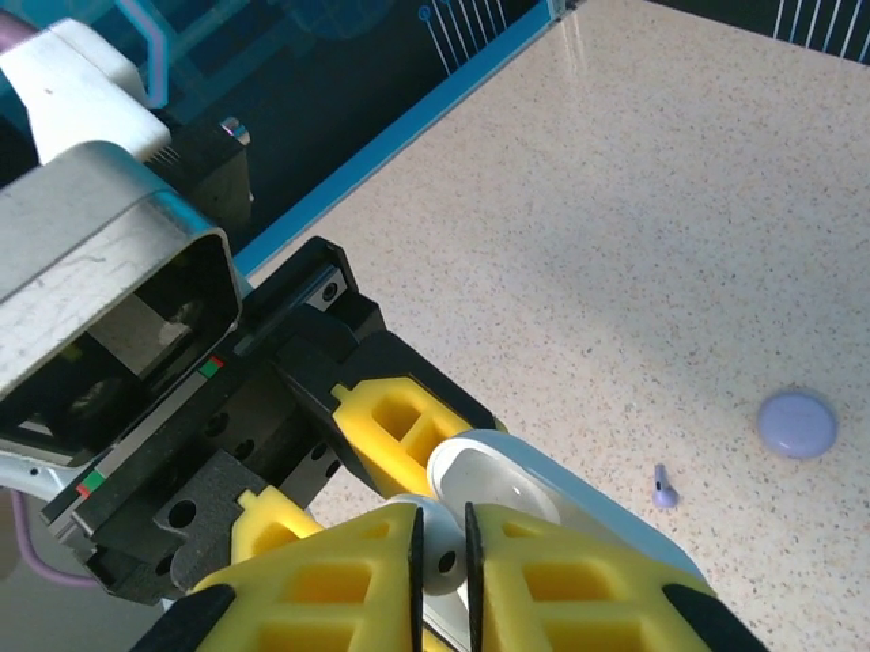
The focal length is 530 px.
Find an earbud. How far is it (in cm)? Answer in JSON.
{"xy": [442, 535], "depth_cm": 9.1}
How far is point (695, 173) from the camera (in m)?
0.536
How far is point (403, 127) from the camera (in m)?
0.754
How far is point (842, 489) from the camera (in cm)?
36.8
